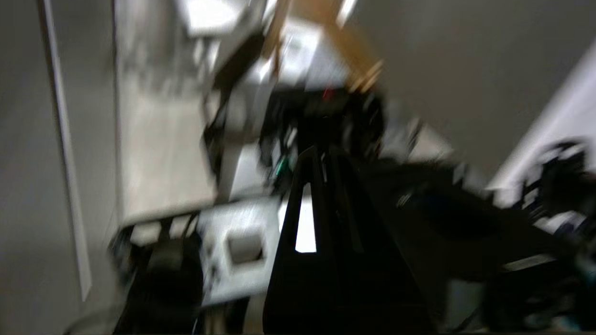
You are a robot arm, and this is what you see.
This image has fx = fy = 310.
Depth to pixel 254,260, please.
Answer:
Around 44.1 cm.
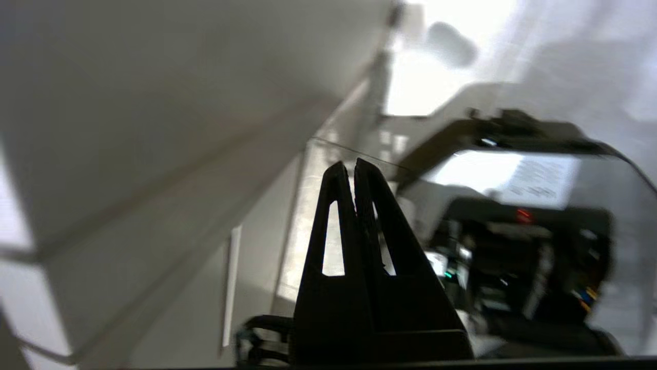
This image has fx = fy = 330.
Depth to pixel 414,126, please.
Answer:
Around 80.4 cm.
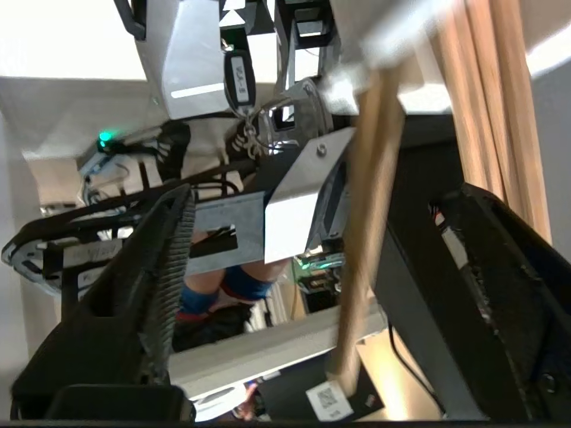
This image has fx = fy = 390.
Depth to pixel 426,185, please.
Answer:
Around 33.6 cm.
